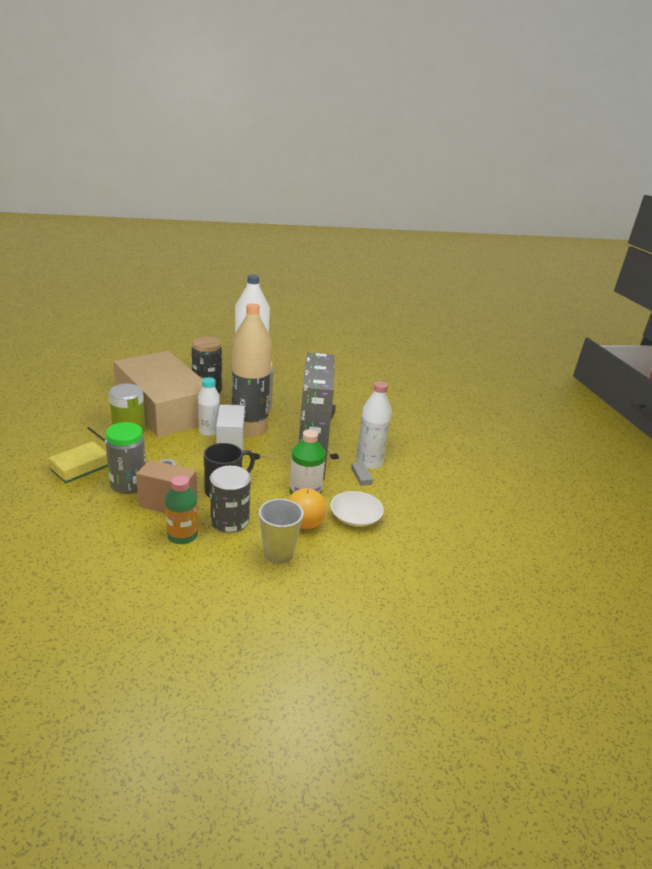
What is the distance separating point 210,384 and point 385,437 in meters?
0.415

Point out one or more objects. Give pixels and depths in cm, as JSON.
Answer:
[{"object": "block", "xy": [362, 473], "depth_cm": 132.3}, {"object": "box", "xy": [163, 390], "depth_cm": 141.0}]

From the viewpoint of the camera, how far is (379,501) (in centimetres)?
122.4

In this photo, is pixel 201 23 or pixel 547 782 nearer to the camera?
pixel 547 782

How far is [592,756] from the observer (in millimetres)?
816

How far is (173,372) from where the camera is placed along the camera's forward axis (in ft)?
4.903

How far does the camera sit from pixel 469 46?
317.2 cm

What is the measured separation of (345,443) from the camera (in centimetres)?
145.4

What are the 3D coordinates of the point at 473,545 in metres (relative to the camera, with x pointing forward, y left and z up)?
(1.172, -0.287, -0.216)

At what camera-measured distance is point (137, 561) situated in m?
1.055

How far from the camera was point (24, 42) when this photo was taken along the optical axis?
2.774 m

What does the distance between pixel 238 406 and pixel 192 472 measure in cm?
27.9

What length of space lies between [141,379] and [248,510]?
0.509 metres

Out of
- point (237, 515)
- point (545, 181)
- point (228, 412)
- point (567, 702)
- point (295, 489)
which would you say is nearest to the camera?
point (567, 702)

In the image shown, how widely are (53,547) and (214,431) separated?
47.3 centimetres

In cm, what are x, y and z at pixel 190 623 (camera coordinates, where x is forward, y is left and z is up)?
(94.9, 21.4, -29.8)

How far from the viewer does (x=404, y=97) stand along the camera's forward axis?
10.608 ft

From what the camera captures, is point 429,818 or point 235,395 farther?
point 235,395
